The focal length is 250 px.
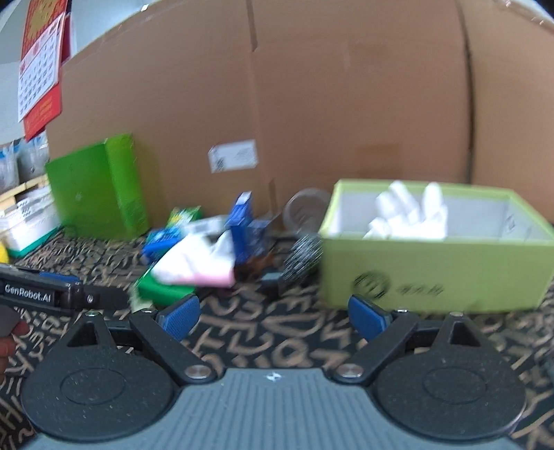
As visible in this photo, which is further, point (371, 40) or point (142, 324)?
point (371, 40)

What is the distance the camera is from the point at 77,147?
1.584 feet

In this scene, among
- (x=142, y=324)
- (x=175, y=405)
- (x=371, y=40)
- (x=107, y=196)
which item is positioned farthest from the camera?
(x=107, y=196)

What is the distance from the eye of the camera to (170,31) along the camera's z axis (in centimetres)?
32.1

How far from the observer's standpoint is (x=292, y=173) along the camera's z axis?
40.0 centimetres

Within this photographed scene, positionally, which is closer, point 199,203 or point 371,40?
point 371,40

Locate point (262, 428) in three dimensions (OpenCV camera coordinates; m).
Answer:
(-0.002, 0.036, 0.038)

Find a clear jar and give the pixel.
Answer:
[305,208]

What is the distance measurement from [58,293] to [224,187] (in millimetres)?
342

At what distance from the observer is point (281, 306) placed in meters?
0.270

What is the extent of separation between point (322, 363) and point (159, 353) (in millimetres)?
171

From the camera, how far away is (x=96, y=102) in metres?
0.417

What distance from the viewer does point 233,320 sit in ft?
0.842

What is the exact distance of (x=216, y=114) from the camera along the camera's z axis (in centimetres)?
38.0

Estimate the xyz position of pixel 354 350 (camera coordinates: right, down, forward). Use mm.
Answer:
(72, 102, 202)

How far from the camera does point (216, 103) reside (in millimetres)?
372

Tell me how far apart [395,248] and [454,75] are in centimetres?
31.1

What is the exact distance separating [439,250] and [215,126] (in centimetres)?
36.6
